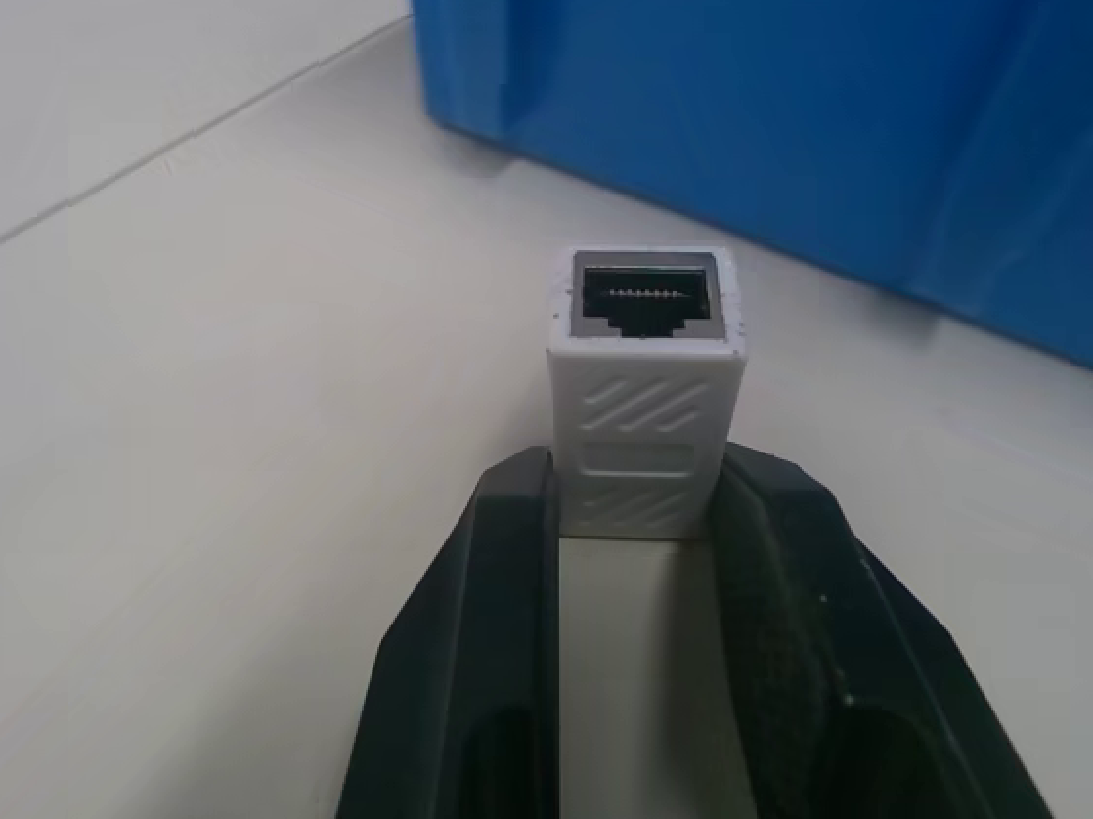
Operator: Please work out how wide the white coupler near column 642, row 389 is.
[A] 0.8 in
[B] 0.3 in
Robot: A
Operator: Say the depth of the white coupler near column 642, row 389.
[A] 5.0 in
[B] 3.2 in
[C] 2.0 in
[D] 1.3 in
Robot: B
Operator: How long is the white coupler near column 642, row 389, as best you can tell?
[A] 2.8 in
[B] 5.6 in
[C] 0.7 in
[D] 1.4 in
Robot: D
